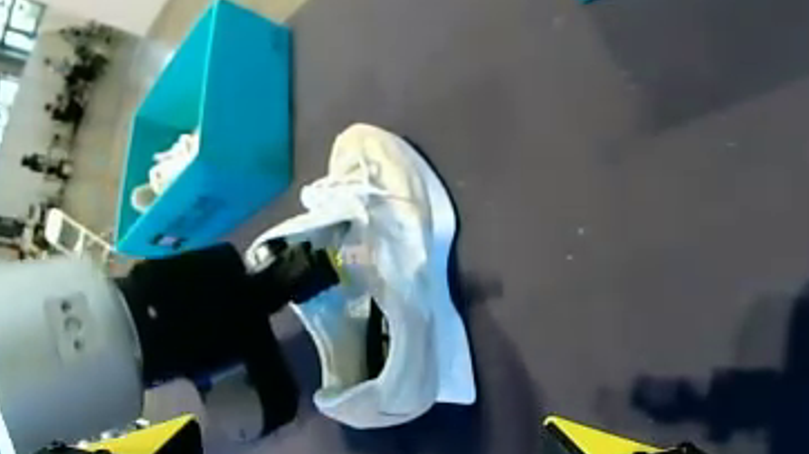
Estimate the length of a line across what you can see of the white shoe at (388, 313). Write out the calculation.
Real size ≈ 20.5 cm
Opposite edges: (326, 177), (431, 407)
Apparent size = sqrt((431 - 326)^2 + (407 - 177)^2) = 253 px
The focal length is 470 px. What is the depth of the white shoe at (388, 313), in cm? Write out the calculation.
Distance from the camera = focal length * real size / apparent size = 470 * 20.5 / 253 = 38.1 cm
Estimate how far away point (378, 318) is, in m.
0.400
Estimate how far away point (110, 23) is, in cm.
508.5
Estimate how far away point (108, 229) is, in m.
4.498
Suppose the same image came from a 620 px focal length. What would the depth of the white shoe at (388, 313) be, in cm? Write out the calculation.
Distance from the camera = focal length * real size / apparent size = 620 * 20.5 / 253 = 50.2 cm
